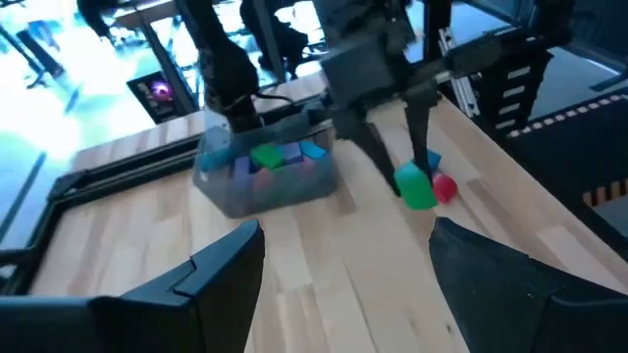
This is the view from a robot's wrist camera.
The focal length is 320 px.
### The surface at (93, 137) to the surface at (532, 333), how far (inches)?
Estimated: 118.5 in.

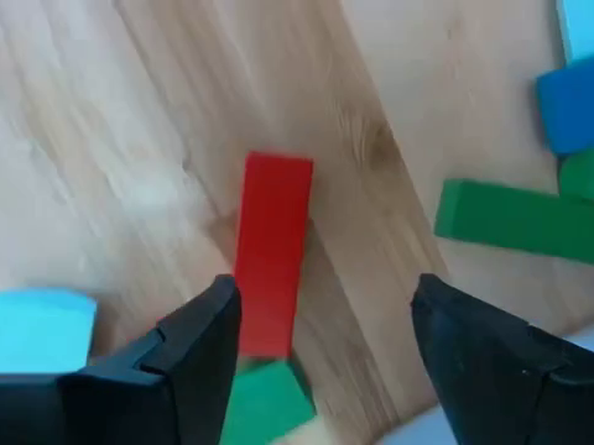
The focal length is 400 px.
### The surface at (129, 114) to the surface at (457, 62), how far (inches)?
Estimated: 5.0 in.

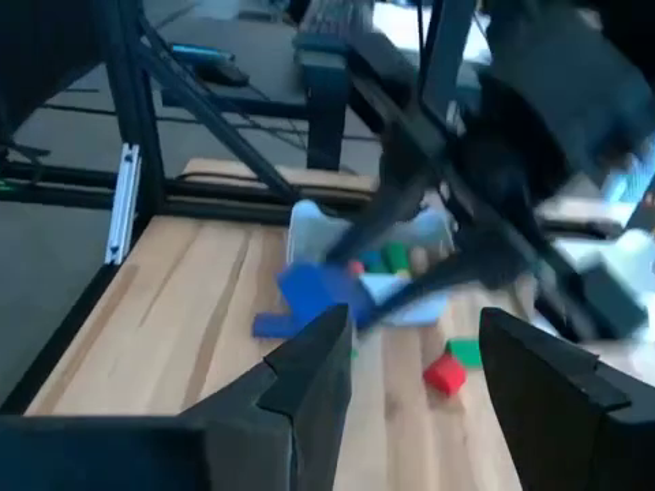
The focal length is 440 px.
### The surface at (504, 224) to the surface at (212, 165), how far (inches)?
Estimated: 25.1 in.

